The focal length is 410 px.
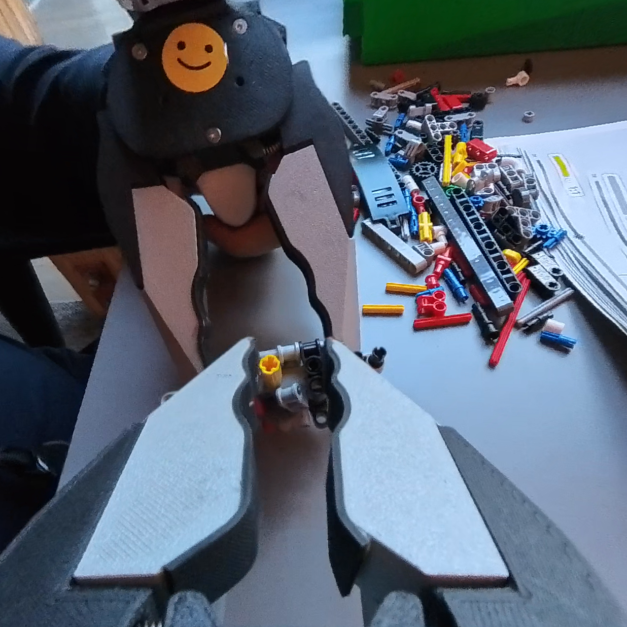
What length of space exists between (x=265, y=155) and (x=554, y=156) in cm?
23.5

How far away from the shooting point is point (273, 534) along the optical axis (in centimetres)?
16.5

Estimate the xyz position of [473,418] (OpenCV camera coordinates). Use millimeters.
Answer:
(77, 53, 196)

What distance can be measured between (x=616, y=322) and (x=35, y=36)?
1.04 m

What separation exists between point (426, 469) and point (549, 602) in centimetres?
2.9

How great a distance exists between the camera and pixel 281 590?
15.1 centimetres

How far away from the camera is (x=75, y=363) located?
14.39 inches

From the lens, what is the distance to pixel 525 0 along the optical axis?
390mm

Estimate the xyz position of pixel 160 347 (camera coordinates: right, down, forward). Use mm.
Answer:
(-92, 22, 238)

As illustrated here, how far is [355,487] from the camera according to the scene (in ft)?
0.24

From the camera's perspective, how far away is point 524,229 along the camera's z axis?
266mm

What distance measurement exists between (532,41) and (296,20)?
25.2 cm

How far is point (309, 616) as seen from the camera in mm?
144

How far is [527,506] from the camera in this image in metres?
0.07

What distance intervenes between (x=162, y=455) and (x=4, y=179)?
341mm

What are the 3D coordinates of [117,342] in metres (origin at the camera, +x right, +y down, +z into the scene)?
(-0.119, 0.020, 0.243)

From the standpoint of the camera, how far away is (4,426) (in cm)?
21.6
